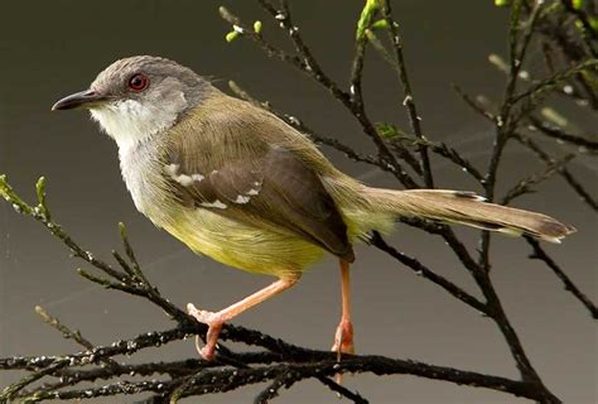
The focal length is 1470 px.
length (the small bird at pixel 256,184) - 12 cm
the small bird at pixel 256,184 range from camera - 35 cm
